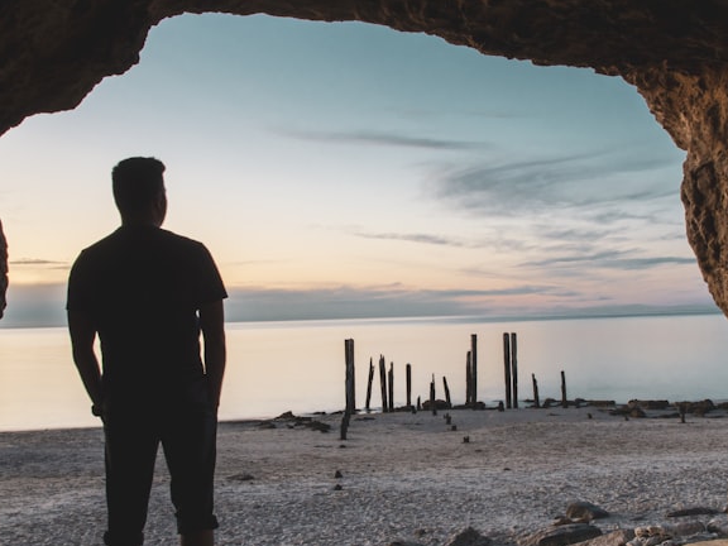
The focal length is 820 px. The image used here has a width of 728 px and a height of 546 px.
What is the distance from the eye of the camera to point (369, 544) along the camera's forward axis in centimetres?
866

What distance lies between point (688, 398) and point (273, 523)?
1415 inches

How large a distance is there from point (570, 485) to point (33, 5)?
1016cm

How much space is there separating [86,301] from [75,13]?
1.30 m

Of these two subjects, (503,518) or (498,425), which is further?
(498,425)

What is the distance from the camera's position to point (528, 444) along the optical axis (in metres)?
17.8

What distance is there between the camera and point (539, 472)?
44.1ft

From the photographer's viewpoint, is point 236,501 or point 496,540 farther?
point 236,501

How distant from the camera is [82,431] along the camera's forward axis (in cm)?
2306

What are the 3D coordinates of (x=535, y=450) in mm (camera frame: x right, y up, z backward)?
(3569, -3698, -16693)

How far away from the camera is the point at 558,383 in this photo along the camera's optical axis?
51.1 metres

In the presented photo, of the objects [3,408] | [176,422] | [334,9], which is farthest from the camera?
[3,408]

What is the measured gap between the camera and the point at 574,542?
25.4ft

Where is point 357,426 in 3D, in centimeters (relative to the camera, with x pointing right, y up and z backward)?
(-18, -447, -2373)

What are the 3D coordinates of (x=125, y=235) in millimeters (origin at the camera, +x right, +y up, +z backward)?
(-1057, 165, -3750)

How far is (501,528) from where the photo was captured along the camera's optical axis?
888cm

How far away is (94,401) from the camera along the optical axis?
3.79 metres

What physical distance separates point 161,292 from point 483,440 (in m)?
16.2

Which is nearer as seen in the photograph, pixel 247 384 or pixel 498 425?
pixel 498 425

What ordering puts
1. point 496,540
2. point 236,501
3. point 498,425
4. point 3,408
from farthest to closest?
point 3,408 > point 498,425 > point 236,501 > point 496,540

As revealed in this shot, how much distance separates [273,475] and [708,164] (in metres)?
11.1

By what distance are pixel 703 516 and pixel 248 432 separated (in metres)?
15.9

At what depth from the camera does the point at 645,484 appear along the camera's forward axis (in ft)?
37.2
